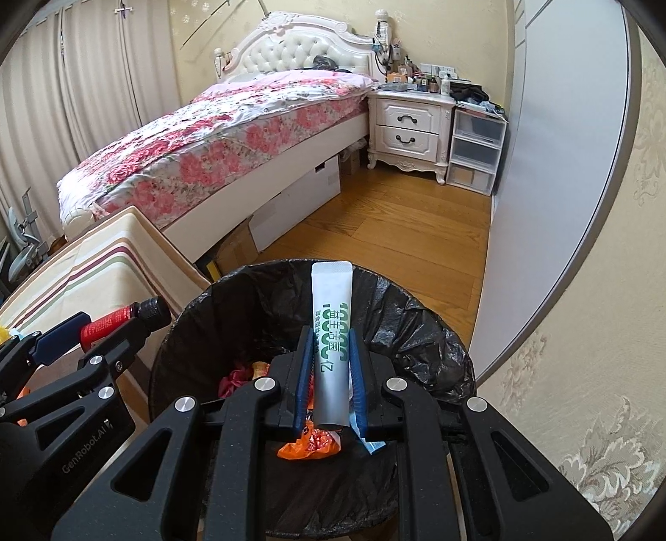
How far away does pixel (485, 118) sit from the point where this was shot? About 112.1 centimetres.
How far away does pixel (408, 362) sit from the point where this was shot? About 20.4 centimetres.
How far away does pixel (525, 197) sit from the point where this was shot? About 56.1 centimetres.
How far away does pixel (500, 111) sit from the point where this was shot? About 112.4 centimetres.
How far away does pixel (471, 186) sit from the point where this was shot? About 144.7 centimetres.
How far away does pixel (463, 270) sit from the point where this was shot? About 100.3 centimetres.
